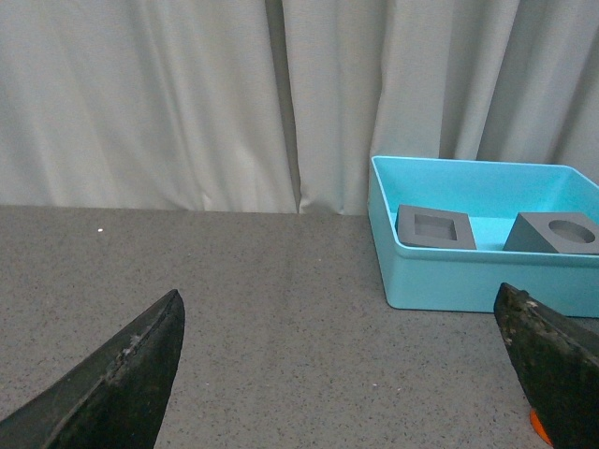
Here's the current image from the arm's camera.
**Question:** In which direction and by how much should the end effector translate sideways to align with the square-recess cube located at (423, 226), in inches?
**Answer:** right: 5.9 in

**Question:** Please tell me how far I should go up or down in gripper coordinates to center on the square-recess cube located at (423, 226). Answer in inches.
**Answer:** down: 6.7 in

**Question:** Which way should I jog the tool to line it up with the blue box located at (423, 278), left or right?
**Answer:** right

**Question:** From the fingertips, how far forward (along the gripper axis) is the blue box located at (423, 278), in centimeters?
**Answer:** about 25.6 cm

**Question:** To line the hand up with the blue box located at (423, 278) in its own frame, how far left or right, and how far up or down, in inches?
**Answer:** right: 5.1 in and down: 7.4 in

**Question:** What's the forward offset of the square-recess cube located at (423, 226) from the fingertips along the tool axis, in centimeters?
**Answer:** about 34.0 cm

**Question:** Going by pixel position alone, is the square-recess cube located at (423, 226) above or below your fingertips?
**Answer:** above

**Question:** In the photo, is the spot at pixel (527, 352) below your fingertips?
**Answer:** yes

